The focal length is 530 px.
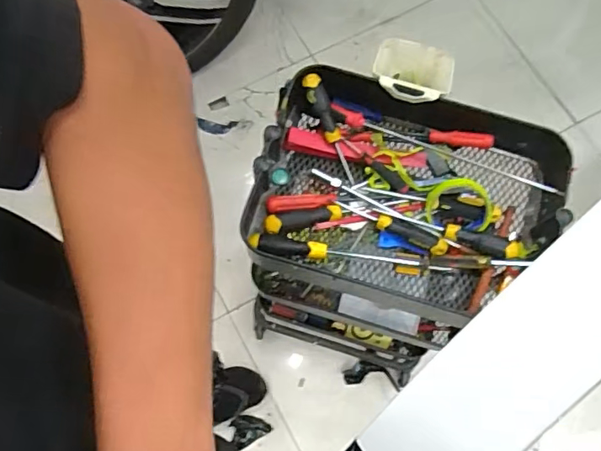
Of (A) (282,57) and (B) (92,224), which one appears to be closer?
(B) (92,224)

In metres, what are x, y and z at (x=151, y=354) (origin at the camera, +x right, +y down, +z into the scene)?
(-0.066, 0.057, 0.233)

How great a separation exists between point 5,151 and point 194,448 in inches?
6.00

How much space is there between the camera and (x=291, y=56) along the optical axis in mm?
1679

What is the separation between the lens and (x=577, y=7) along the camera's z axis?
1.842m

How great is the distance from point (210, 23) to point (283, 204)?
947mm

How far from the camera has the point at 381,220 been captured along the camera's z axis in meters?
0.772

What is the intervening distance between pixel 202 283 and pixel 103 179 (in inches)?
2.57

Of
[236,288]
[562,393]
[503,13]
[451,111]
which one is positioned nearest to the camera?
[562,393]

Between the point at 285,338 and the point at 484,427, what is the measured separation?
1196mm

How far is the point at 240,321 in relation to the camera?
4.723 feet

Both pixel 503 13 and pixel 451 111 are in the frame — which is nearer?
pixel 451 111

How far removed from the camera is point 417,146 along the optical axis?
812mm

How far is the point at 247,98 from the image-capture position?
166.2 centimetres

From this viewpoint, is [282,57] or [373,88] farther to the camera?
[282,57]

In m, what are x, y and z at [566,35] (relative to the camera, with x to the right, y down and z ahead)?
(0.959, -0.684, 1.898)

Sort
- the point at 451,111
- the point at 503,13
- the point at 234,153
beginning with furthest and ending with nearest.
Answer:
the point at 503,13 → the point at 234,153 → the point at 451,111

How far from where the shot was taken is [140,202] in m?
0.243

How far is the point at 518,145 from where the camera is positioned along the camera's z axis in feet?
2.659

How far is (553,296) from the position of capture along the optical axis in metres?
0.239

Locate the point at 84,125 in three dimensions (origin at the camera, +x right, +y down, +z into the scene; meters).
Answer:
(-0.096, -0.044, 0.235)

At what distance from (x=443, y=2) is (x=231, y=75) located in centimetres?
77.3

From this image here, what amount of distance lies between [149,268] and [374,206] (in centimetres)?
58.3
